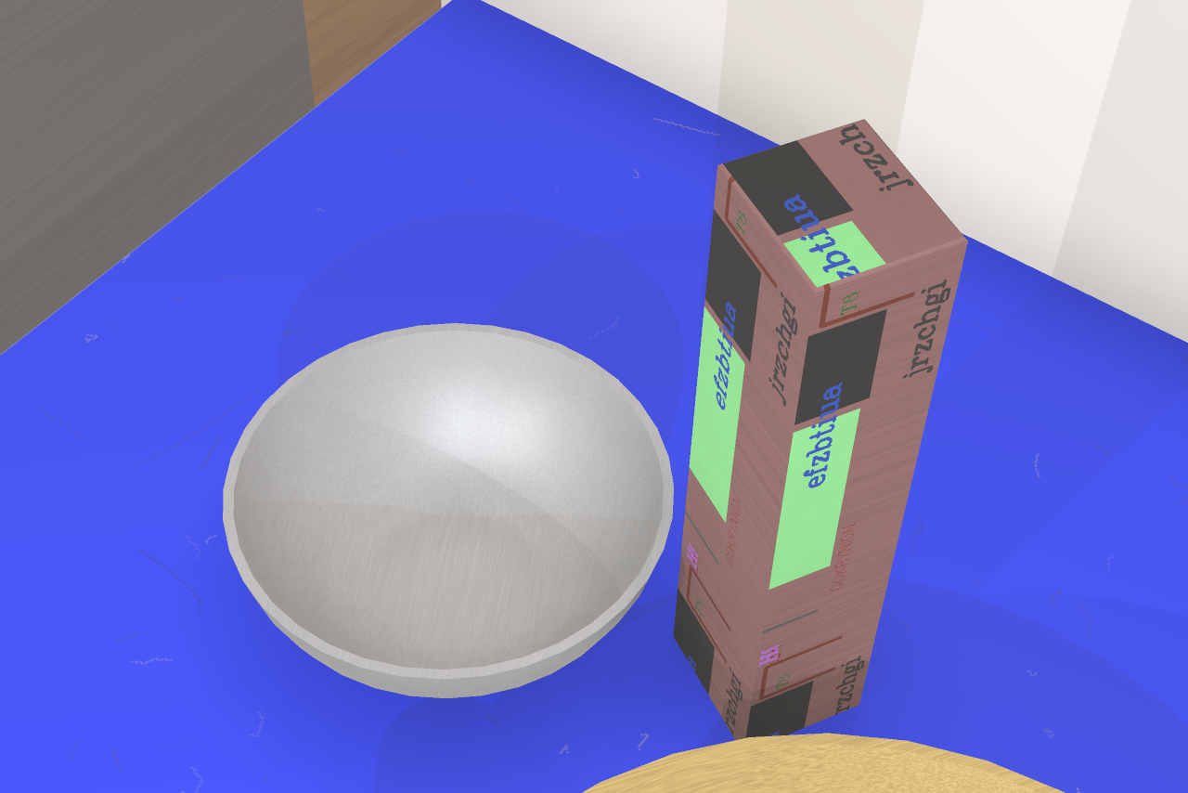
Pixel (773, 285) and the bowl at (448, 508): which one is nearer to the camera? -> pixel (773, 285)
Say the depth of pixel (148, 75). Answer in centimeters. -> 82.7 centimetres
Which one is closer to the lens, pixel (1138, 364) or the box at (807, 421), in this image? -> the box at (807, 421)
